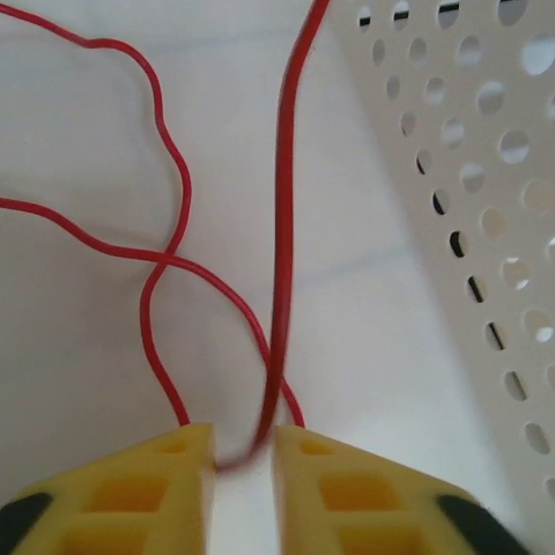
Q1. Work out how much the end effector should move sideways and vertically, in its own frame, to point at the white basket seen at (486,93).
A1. Right by 0.067 metres; up by 0.063 metres.

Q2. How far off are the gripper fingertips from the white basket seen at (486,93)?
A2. Approx. 0.112 metres.

